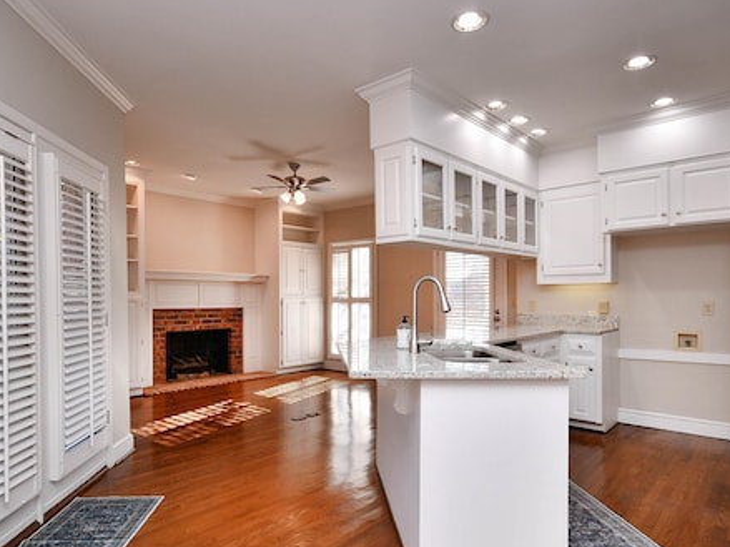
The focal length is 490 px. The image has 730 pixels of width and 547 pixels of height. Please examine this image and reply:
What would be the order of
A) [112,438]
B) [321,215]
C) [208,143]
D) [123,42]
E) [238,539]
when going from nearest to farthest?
[238,539], [123,42], [112,438], [208,143], [321,215]

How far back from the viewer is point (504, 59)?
10.0ft

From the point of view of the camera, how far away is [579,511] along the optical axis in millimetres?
2675

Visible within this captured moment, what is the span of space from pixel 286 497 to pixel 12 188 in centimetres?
217

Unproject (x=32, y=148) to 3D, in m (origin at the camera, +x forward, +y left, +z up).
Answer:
(2.41, 1.69, 0.63)

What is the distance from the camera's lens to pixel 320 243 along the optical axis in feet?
25.4

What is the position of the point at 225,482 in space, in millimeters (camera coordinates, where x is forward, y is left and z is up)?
(2985, 886, -1327)

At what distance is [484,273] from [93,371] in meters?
4.06

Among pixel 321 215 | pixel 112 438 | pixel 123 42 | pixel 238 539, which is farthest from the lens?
pixel 321 215

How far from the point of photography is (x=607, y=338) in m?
4.29

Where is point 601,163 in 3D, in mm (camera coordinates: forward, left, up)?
(4307, -1998, 925)

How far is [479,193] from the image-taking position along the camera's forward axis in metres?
4.02

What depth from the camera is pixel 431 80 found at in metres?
3.29

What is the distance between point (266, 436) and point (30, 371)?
6.81 ft

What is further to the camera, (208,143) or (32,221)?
(208,143)

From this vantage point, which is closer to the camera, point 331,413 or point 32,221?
point 32,221

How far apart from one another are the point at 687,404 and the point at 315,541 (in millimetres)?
3583

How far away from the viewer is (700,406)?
421 centimetres

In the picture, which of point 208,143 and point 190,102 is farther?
point 208,143

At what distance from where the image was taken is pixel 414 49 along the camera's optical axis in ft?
9.53

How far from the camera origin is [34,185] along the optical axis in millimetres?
2396

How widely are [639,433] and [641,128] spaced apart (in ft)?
8.31

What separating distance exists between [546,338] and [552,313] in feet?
2.71
